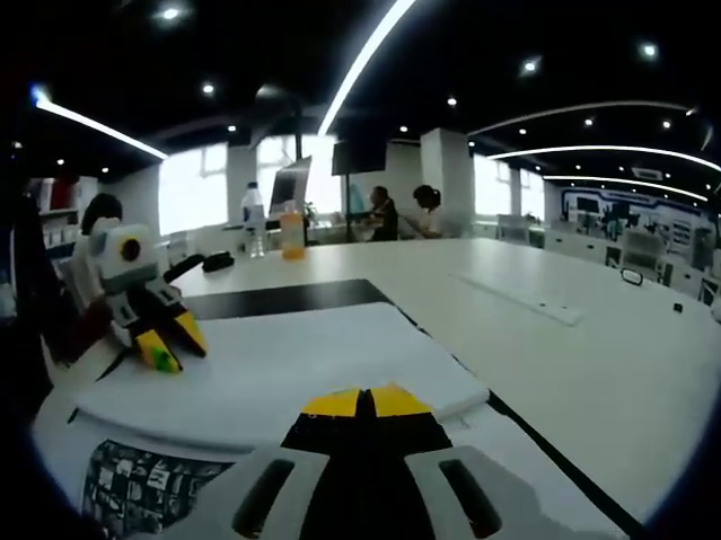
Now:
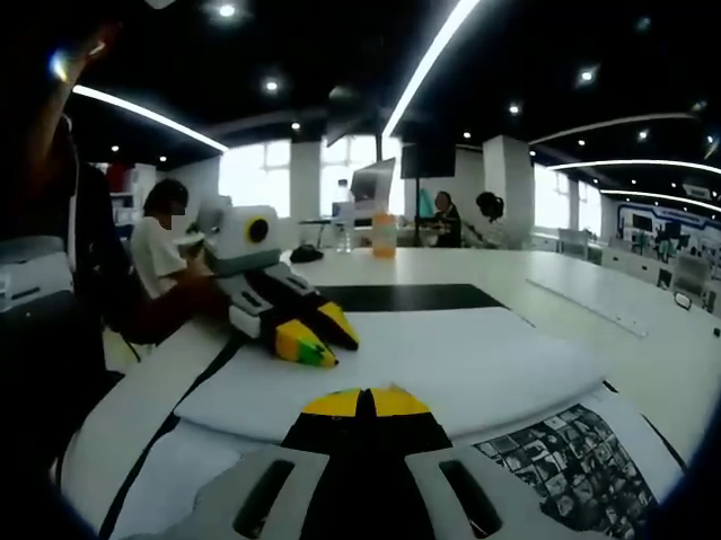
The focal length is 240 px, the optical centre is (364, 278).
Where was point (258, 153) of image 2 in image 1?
[197, 159]
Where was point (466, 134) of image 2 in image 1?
[403, 128]
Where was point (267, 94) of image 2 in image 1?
[204, 97]
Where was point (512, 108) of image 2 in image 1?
[451, 101]
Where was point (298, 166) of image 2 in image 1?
[234, 169]
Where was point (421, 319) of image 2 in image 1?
[286, 322]
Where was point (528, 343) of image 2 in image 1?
[396, 345]
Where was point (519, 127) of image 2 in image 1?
[458, 120]
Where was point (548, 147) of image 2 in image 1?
[489, 137]
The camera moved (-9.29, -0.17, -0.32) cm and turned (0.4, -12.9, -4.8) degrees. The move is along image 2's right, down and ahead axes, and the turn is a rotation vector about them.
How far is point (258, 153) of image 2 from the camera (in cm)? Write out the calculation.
Match in image 1: (197, 159)
Lens distortion: too large to triangulate
Depth: about 386.8 cm
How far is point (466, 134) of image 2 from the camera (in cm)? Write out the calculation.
Match in image 1: (403, 128)
Lens distortion: too large to triangulate
Depth: about 372.6 cm
